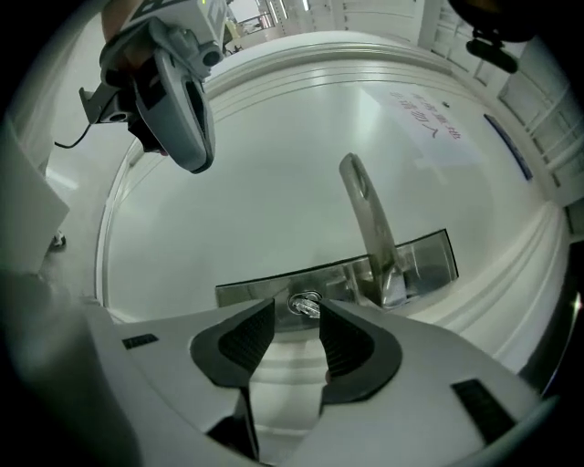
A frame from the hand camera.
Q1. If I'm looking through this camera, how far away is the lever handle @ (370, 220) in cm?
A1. 9.7 centimeters

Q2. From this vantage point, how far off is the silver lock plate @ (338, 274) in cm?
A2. 14.5 centimeters

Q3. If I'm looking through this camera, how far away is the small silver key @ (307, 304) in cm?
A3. 14.2 centimeters

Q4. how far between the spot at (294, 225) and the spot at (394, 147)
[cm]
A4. 21.2 centimeters

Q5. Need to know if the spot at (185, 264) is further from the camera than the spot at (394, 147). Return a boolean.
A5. true

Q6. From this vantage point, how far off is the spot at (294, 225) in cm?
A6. 18.0 centimeters

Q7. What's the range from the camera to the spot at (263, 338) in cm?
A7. 9.4 centimeters

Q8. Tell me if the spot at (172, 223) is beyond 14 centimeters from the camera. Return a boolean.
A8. true

